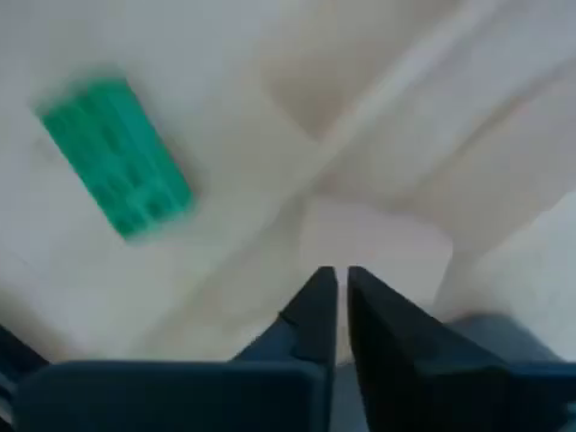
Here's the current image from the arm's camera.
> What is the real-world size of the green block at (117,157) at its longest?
77 mm
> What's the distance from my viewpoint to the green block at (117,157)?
175 mm
